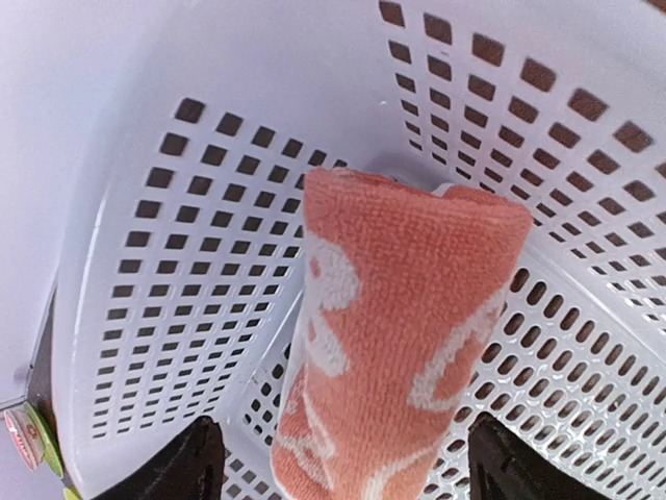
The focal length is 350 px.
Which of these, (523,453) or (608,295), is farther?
(608,295)

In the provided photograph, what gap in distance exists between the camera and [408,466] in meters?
0.09

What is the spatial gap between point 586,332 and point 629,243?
6.8 centimetres

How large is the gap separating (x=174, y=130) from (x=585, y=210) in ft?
0.37

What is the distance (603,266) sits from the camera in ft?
0.32

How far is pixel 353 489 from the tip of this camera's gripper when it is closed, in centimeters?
2.3

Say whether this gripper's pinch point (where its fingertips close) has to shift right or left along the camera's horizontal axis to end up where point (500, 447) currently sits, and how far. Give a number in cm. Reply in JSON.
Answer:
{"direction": "right", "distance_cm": 3.7}

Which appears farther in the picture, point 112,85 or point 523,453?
point 112,85

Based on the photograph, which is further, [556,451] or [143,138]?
[556,451]

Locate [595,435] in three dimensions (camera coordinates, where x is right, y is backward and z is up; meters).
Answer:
(0.126, -0.123, -0.092)

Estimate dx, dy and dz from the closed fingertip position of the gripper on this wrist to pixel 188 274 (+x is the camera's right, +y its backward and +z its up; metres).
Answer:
(-0.055, -0.026, 0.045)

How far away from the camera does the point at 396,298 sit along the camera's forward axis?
83 millimetres

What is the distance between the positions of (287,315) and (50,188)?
250 millimetres

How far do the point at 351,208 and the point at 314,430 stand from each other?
7.1 cm

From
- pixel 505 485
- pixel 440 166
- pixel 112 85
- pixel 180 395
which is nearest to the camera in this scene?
pixel 505 485

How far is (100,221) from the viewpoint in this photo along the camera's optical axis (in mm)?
83

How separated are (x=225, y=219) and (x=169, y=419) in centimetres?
12.3

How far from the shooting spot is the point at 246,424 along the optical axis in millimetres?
194

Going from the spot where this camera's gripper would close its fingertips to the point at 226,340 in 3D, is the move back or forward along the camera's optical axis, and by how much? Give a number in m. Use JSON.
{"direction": "forward", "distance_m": 0.064}

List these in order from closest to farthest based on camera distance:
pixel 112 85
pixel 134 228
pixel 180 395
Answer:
pixel 134 228 → pixel 180 395 → pixel 112 85

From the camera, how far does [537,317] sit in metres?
0.13

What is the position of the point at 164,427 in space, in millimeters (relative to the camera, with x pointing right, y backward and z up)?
(-95, -161, -99)

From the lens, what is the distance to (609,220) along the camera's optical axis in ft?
0.24

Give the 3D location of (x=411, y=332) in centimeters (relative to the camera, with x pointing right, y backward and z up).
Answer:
(1.8, -8.3, -2.1)

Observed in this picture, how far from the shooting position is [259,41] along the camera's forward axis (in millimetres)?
80

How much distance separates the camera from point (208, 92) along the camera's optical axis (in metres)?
0.08
